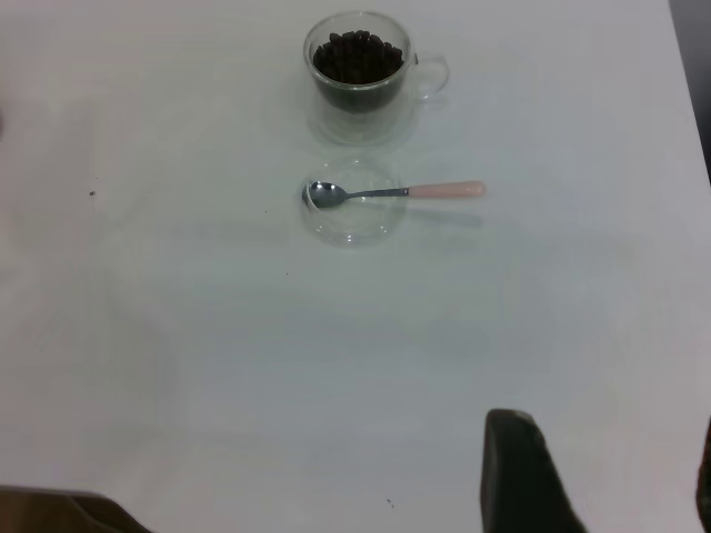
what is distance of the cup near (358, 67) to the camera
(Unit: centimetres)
Maybe 54.3 cm.

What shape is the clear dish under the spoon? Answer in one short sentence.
The clear dish is round.

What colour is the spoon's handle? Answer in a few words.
Pale pink.

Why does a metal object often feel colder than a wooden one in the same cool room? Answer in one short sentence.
Metal conducts heat away from your hand faster than wood does.

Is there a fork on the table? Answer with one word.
No

